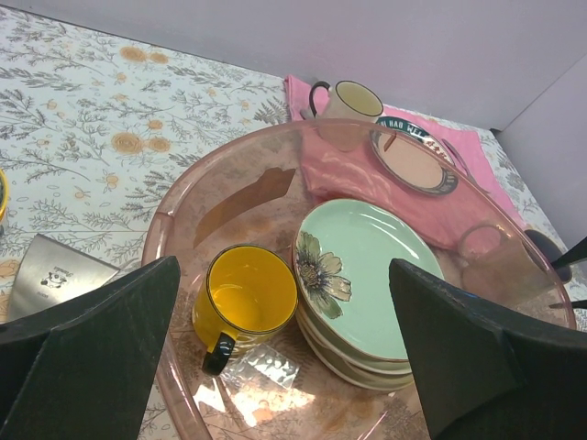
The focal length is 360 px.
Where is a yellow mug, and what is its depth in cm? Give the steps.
Pixel: (248, 295)
Edges: (195, 330), (287, 265)
Size in the image = √((287 − 195)² + (330 − 265)²) = 113 px
Actual size ≈ 11.3 cm
Distance from the camera = focal length × actual size ÷ size in the image = 360 × 11.3 ÷ 113 = 36.0 cm
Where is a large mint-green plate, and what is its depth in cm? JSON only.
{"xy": [349, 238], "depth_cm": 43.2}
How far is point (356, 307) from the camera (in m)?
0.38
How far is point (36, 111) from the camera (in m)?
0.45
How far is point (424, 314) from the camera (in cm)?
11.3
